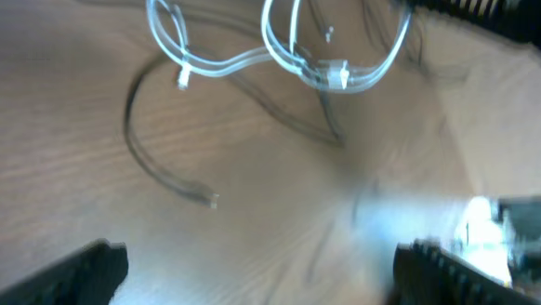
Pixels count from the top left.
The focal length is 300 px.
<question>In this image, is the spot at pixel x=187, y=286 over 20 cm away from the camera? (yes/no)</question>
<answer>yes</answer>
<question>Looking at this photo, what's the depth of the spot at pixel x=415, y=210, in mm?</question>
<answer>I'd say 677 mm.</answer>
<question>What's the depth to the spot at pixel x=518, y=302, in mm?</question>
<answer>The spot at pixel x=518, y=302 sits about 63 mm away.</answer>
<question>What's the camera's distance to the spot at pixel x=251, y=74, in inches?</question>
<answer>17.5 in from the camera.</answer>
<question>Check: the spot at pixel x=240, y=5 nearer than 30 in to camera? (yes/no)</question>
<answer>yes</answer>
